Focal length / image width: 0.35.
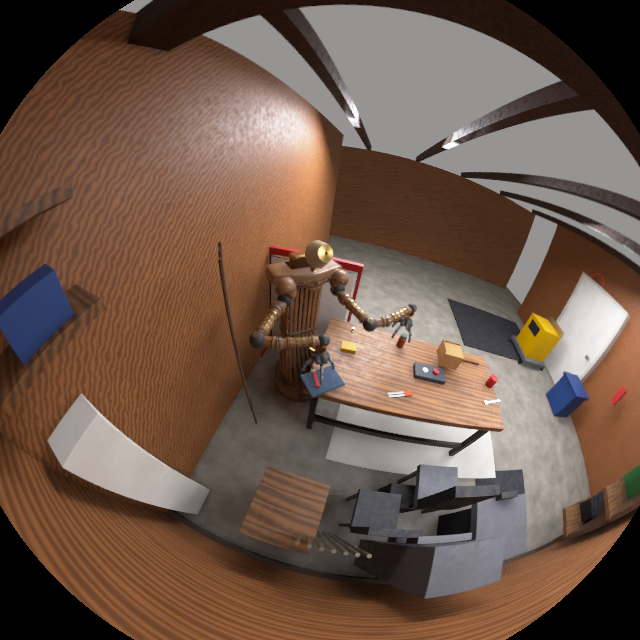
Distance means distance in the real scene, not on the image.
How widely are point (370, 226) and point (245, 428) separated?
22.709 feet

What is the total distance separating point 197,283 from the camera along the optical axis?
4.361 feet

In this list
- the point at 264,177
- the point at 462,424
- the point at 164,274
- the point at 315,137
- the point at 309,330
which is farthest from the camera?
the point at 315,137

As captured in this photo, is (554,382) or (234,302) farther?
(554,382)

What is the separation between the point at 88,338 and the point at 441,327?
188.04 inches

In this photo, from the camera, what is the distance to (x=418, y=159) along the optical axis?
157.13 inches

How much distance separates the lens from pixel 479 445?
2.021 m

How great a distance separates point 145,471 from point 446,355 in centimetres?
240.6

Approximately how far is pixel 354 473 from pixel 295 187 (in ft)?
10.761

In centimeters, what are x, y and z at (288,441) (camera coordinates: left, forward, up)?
(32.5, 205.2, -125.3)

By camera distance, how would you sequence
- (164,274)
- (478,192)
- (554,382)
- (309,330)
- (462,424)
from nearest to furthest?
(164,274)
(462,424)
(309,330)
(554,382)
(478,192)

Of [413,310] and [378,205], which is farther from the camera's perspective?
[378,205]

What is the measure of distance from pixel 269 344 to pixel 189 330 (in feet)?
1.980

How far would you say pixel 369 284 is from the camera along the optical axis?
4.883 metres

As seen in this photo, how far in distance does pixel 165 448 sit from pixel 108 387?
79.1cm

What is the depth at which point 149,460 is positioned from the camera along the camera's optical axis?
77.5cm

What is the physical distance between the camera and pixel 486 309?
16.030ft

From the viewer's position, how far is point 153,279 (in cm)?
94.2

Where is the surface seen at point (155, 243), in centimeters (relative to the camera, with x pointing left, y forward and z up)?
(84.7, 88.2, 39.4)

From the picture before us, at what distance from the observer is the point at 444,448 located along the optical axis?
2.034m

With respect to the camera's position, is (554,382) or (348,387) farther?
(554,382)

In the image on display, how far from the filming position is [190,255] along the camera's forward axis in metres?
1.182

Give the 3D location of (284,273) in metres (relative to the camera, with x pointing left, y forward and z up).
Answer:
(0.265, 1.623, 0.347)
